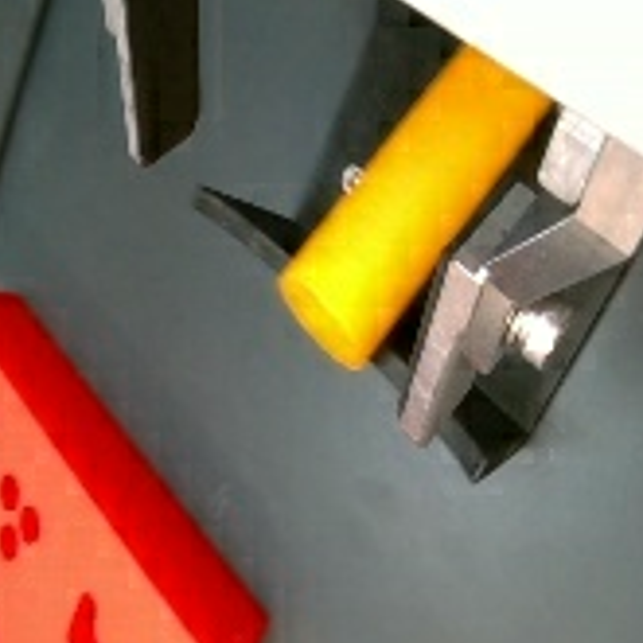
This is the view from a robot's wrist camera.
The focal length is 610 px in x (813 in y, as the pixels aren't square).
(1) If I'm looking through this camera, how far away is the spot at pixel <442, 559>? Roughly is fine. Spell it out.
Solution: Ten inches.
(2) Can you measure the spot at pixel <356, 44> to the spot at pixel <138, 263>? Roughly is fine. Spell it out.
Solution: Six inches.
(3) What's the 3D distance the spot at pixel <465, 559> to the spot at pixel <142, 578>? Roughly is fine. Spell it out.
Solution: Five inches.
(4) Find out if the spot at pixel <356, 44> is farther than 5.7 inches from the camera
Write 1 for yes and 0 for no.
Solution: 1
(5) Between the spot at pixel <142, 578> and the spot at pixel <138, 263>, which is nearer the lens?
Solution: The spot at pixel <142, 578>.
(6) I'd like the distance from the camera to the spot at pixel <465, 559>. Roughly is fine. Spell it out.
Solution: Ten inches.
(7) Let me know whether the spot at pixel <465, 508> is farther from the camera than 20 inches. Write 1 for yes and 0 for no.
Solution: 0
